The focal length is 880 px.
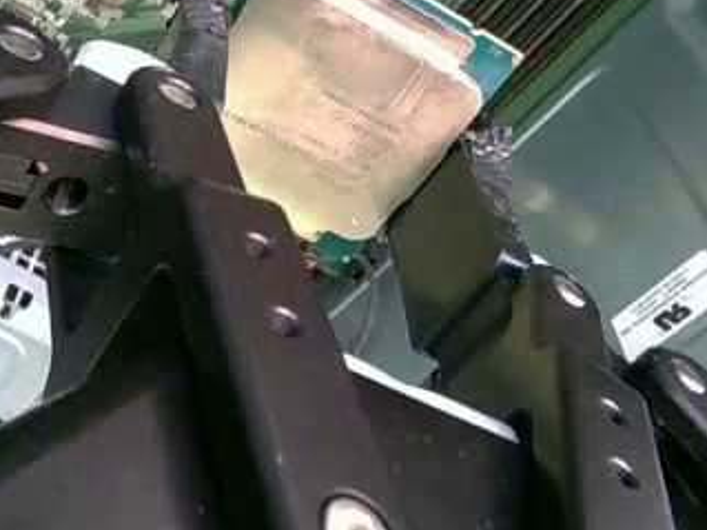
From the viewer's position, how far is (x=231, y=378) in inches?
2.77

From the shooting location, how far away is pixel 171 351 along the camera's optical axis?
7.9 cm

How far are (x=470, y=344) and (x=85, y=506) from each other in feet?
0.253

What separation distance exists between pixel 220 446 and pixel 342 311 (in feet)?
0.942

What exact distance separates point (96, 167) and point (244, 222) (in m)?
0.024

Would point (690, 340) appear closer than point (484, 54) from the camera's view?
No

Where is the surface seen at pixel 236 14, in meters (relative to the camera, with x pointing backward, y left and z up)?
(-0.135, 0.018, 0.039)

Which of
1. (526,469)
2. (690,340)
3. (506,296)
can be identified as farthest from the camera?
(690,340)

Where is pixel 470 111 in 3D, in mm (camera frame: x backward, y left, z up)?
(-146, -19, 25)

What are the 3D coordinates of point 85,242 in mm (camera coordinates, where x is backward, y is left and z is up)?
(-106, 33, 3)

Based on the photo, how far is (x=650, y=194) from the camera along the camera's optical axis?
0.813ft

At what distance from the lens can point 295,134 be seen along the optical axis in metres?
0.146

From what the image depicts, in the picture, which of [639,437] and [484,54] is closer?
[639,437]

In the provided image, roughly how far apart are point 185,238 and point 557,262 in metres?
0.198

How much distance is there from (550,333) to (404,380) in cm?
18.8

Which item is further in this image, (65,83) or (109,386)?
(65,83)

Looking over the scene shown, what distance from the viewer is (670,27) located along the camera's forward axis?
27.5 cm

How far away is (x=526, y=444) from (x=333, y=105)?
0.222ft

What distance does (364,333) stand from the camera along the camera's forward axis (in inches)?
13.01

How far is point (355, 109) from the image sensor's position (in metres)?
0.144

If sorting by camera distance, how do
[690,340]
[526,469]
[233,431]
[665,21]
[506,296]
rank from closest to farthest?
[233,431], [526,469], [506,296], [690,340], [665,21]

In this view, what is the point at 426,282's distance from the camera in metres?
0.144

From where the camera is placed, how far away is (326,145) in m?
0.148
